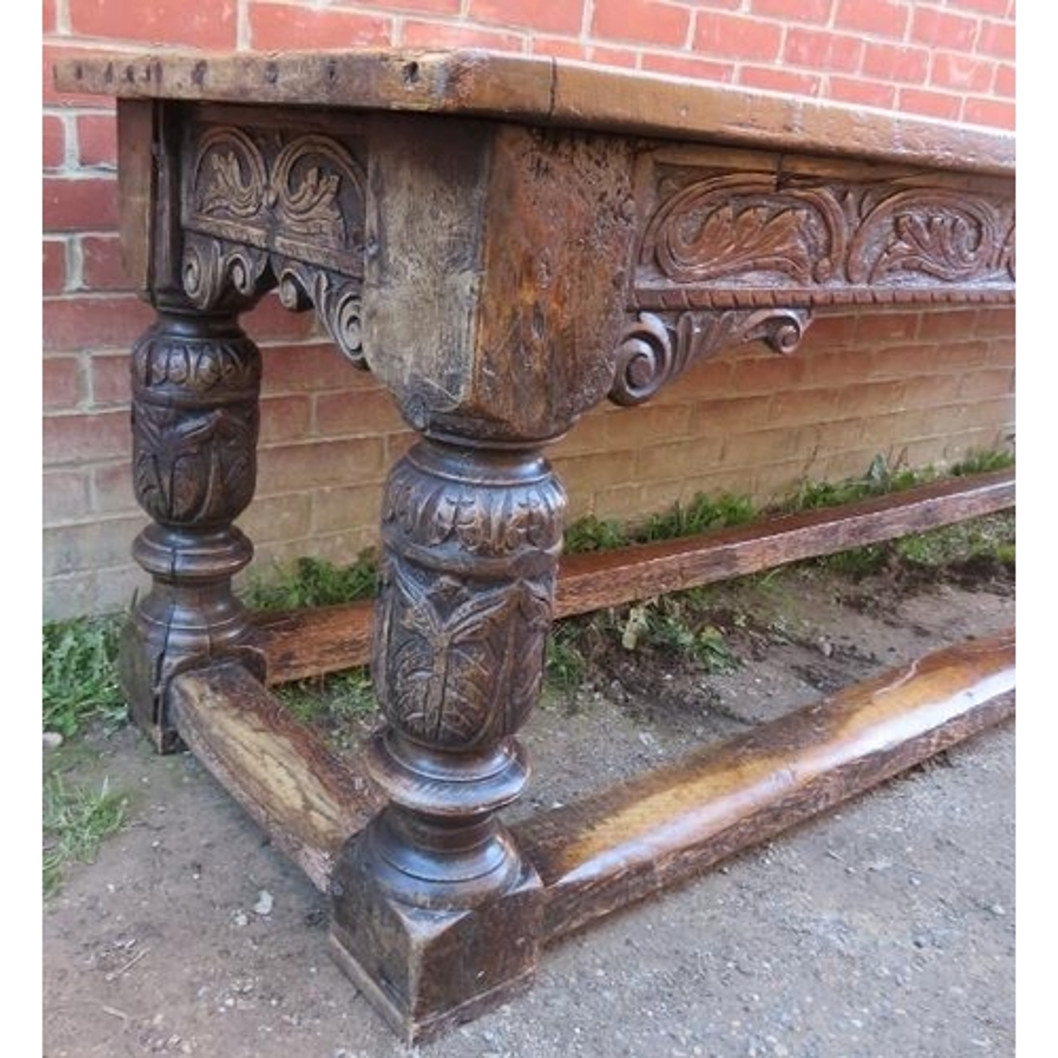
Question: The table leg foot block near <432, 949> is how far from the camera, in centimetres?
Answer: 149.8 centimetres from the camera.

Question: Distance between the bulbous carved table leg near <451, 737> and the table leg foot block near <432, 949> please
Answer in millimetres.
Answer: The distance is about 204 millimetres.

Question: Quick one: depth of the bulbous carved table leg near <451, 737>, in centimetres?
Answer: Estimated at 143.8 centimetres.

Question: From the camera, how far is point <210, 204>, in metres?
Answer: I'd estimate 1.685 metres.

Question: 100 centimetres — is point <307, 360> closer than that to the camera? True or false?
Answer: false

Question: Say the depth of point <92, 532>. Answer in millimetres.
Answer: It's about 2108 millimetres away.

